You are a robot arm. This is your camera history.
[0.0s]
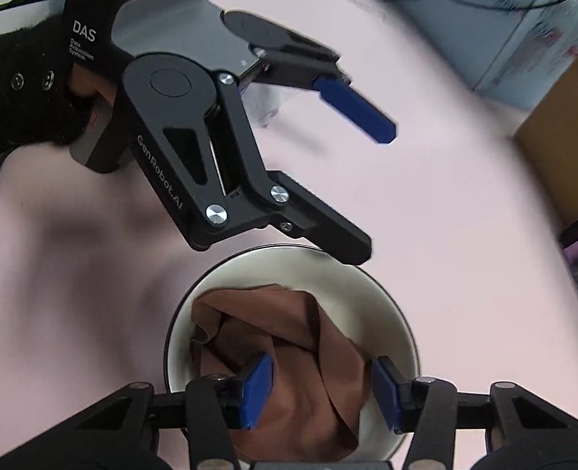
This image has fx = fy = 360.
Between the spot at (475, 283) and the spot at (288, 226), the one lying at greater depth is the spot at (475, 283).
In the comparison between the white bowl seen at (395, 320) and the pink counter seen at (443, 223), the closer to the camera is the white bowl.
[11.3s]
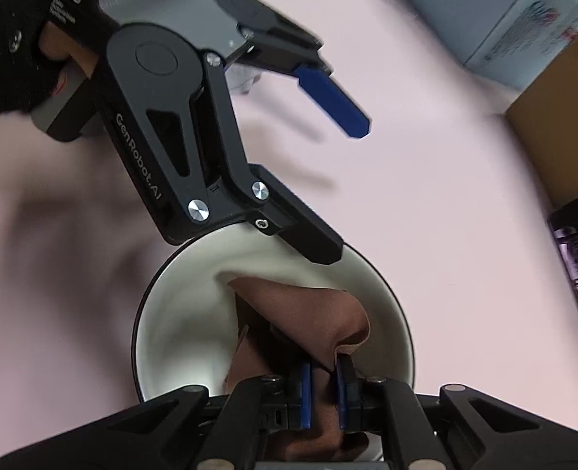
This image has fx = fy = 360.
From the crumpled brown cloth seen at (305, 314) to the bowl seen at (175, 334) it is 5.4 cm.
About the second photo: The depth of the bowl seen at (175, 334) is 13.6 cm.
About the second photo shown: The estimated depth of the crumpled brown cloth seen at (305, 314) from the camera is 12.7 cm.
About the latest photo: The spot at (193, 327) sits 14.1 cm from the camera.
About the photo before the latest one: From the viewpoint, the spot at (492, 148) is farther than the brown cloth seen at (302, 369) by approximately 23.7 cm.
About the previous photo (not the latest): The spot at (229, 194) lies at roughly 12.6 cm from the camera.
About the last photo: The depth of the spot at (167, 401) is 7.8 cm.
